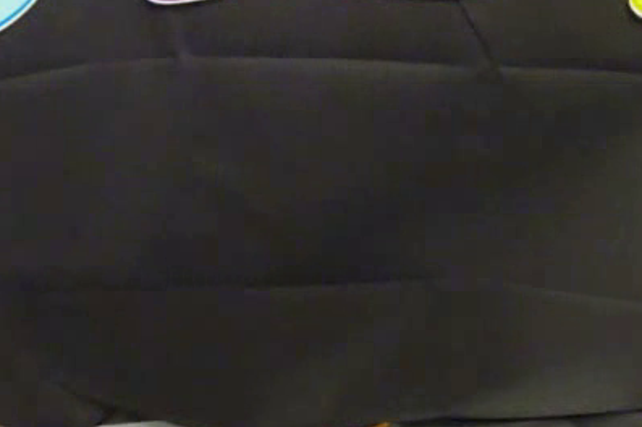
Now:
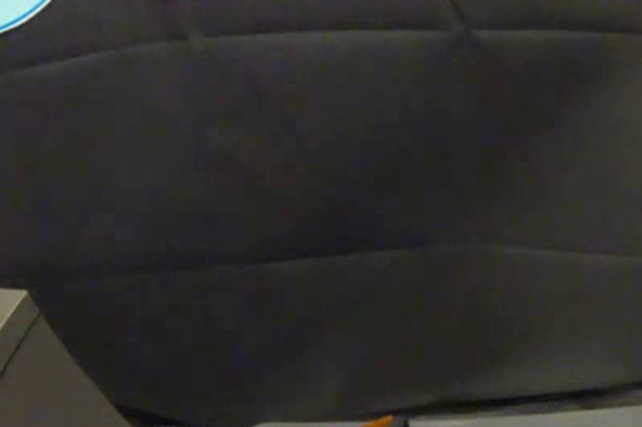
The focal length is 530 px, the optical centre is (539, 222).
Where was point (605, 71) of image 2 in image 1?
[641, 117]
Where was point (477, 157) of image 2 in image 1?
[493, 201]
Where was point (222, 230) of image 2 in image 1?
[216, 258]
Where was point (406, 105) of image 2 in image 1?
[419, 144]
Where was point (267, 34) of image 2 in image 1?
[266, 58]
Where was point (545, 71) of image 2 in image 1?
[576, 115]
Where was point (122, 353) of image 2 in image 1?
[112, 362]
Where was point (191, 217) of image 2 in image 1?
[183, 243]
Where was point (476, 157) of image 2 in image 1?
[491, 201]
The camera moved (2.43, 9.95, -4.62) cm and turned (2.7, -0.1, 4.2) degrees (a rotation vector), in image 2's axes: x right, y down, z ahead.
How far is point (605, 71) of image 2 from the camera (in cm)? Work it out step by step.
In image 1: (641, 117)
Lens distortion: too large to triangulate
Depth by eye ~ 63.6 cm
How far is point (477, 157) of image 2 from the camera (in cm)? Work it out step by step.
In image 1: (493, 201)
Lens distortion: too large to triangulate
Depth by eye ~ 66.9 cm
